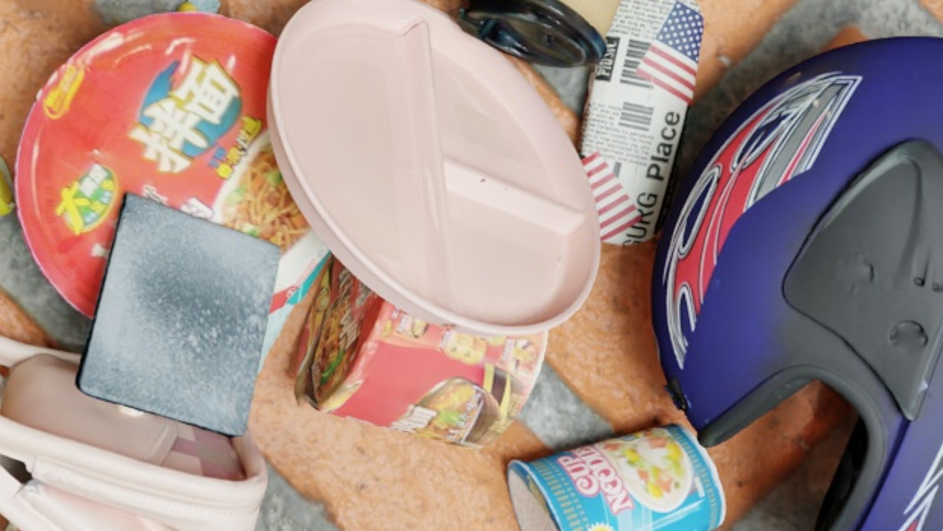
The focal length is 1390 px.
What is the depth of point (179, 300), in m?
0.759
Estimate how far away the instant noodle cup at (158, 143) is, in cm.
82.1
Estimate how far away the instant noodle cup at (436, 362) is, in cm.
82.6
